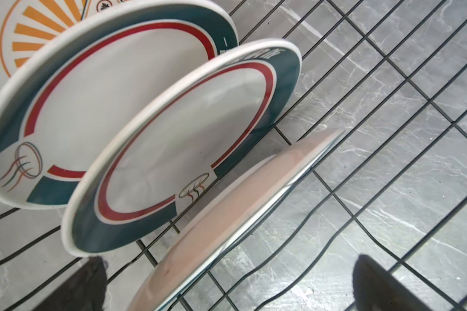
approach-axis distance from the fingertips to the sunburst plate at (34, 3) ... 10.8 cm
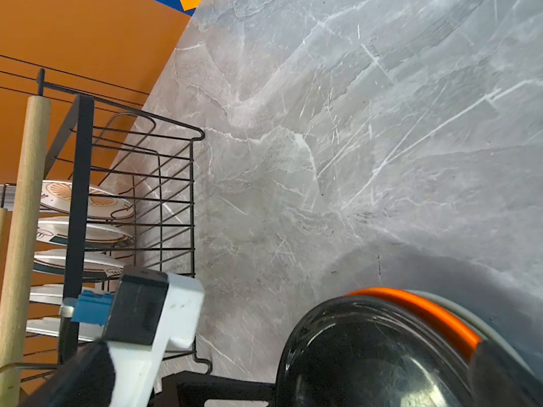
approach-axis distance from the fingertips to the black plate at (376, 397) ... 6.2 cm
